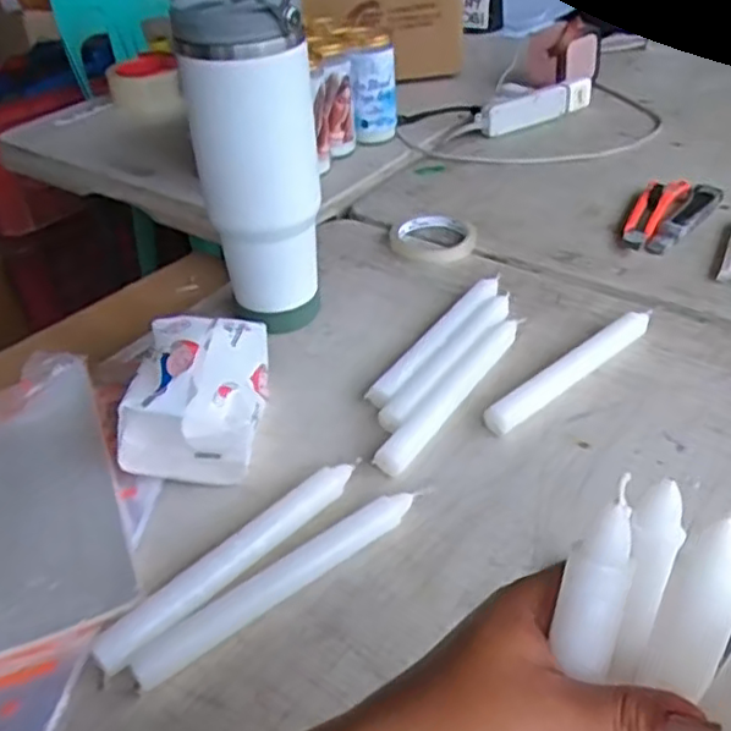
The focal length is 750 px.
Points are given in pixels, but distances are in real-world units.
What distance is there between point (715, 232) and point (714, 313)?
13.2cm

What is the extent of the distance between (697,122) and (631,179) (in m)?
0.244

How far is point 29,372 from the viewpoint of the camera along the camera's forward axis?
1.961 ft

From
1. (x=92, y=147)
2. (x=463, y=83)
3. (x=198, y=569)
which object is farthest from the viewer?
(x=463, y=83)

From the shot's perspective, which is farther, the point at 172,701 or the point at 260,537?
the point at 260,537

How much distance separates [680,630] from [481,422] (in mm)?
331

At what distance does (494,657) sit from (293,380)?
0.385 meters

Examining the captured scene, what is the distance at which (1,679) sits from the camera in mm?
416

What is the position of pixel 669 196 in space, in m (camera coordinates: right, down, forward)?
(0.335, -0.187, 0.832)

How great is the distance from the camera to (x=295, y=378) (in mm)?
627

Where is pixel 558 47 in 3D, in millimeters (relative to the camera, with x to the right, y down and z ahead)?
(283, -468, 1108)

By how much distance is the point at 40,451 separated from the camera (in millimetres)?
545

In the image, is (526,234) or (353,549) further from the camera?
(526,234)

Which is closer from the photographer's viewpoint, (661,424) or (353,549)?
(353,549)

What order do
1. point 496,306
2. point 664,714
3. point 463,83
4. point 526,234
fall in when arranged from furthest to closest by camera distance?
point 463,83, point 526,234, point 496,306, point 664,714

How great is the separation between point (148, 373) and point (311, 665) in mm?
245

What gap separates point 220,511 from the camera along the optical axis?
0.547 meters

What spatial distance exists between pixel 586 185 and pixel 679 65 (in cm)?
50.5

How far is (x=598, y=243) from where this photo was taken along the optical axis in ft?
2.591

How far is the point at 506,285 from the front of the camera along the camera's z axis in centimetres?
73.5

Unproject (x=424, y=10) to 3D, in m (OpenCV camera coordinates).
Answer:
(0.093, -0.555, 1.177)

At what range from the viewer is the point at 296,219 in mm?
646

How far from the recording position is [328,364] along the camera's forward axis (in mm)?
652
